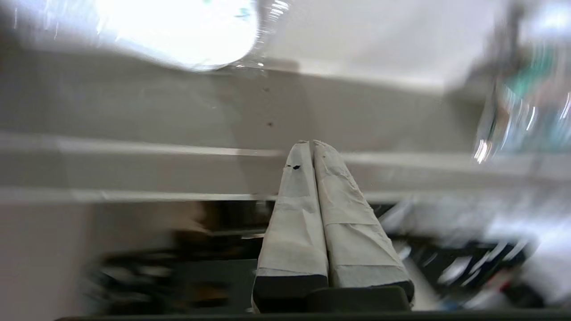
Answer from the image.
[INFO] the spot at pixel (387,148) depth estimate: 17.5 inches.
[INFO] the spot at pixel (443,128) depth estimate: 19.5 inches.
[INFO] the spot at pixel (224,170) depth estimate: 14.2 inches.
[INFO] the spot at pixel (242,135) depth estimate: 15.2 inches.
